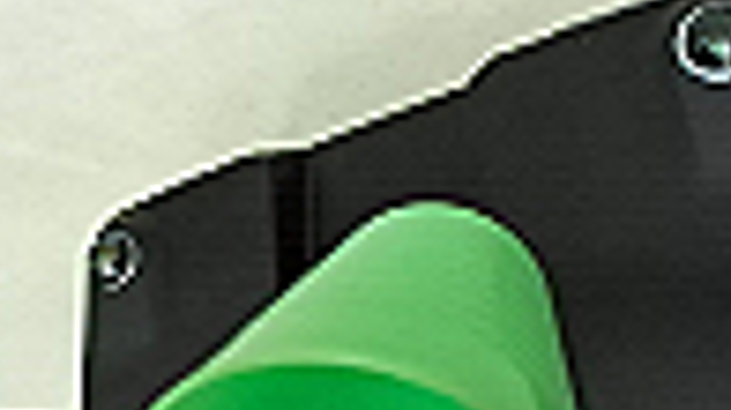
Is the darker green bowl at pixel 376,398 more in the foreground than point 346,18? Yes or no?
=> Yes
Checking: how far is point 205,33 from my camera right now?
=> 37.3 inches
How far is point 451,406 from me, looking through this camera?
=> 7.0 inches
